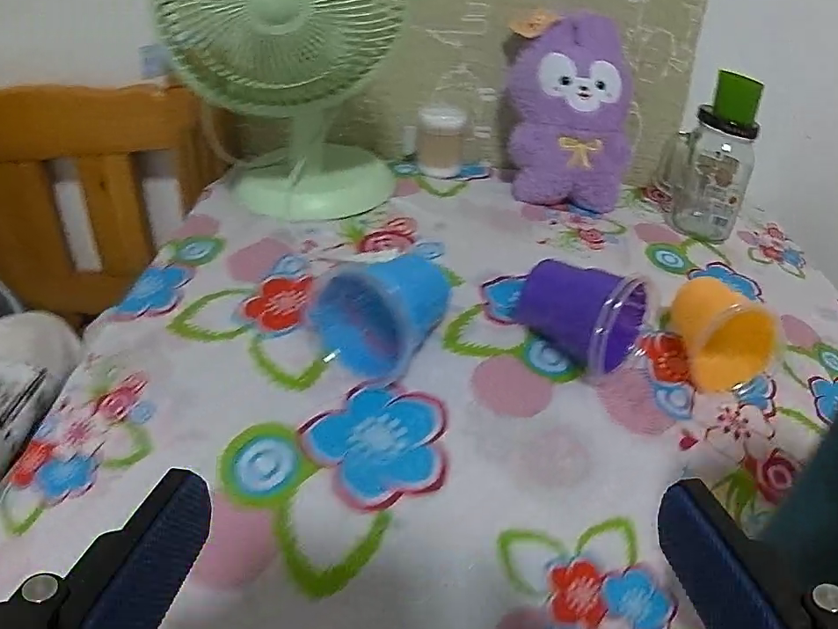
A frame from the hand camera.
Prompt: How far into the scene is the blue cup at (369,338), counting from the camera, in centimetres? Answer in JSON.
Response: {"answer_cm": 35.9}

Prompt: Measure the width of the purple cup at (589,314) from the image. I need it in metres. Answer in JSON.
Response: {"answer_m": 0.060}

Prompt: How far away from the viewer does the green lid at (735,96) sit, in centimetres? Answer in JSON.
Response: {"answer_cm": 46.2}

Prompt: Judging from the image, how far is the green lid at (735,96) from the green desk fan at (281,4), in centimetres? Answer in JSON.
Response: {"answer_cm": 44.3}

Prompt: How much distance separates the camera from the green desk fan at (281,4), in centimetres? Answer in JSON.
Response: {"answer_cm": 34.7}

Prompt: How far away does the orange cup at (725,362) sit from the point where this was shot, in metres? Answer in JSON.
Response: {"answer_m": 0.367}

